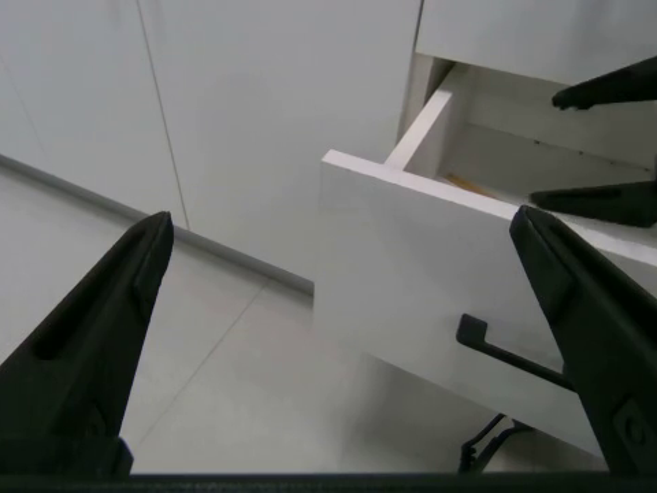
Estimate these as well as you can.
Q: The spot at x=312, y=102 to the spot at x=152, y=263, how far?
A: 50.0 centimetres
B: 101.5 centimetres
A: A: 50.0 centimetres
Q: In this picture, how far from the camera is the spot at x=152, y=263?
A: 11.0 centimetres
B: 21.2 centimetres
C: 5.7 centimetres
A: A: 11.0 centimetres
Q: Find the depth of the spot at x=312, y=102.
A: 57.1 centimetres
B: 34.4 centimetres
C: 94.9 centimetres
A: A: 57.1 centimetres
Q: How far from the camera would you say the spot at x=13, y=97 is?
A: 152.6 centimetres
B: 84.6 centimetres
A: B: 84.6 centimetres
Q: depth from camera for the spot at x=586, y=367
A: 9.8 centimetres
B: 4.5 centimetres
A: A: 9.8 centimetres
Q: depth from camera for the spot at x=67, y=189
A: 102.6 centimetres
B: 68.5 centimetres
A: A: 102.6 centimetres
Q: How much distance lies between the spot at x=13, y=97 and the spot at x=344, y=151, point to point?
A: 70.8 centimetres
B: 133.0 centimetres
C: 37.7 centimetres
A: A: 70.8 centimetres
